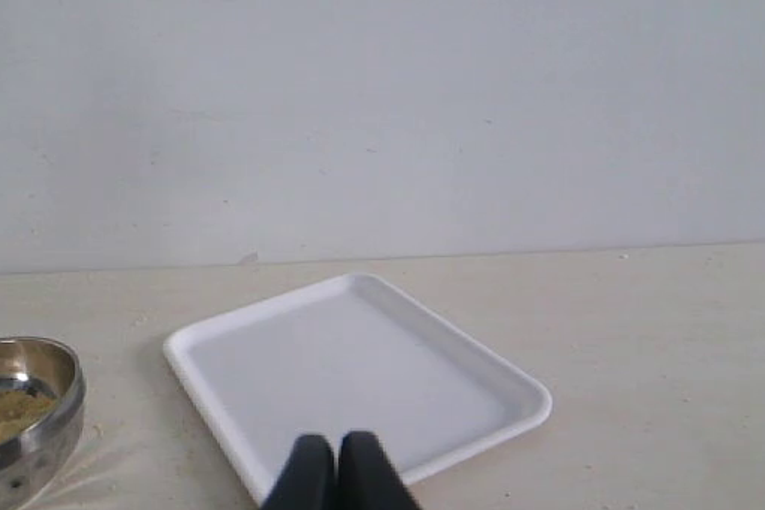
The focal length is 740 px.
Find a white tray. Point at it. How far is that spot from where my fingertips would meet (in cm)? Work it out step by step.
Where the fingertips would meet: at (336, 484), depth ≈ 12.0 cm
White tray: at (337, 356), depth ≈ 55.2 cm
Forward = object depth - fingertip depth = 55.2 - 12.0 = 43.2 cm
Right of the fingertips ≈ -0.1 cm
Down from the fingertips ≈ 1.9 cm
Total distance = √(forward² + right² + down²) = √(43.2² + (-0.1)² + 1.9²) = 43.2 cm
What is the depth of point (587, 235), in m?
0.658
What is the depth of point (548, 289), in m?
0.611
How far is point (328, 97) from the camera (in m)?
0.634
